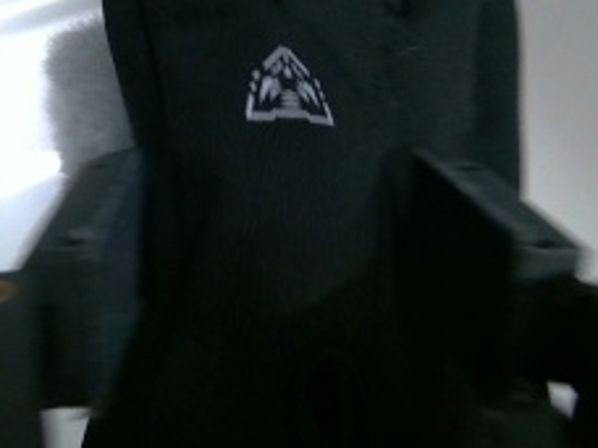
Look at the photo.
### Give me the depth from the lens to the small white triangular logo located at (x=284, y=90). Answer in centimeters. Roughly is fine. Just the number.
11

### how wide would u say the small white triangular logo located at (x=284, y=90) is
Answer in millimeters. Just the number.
15

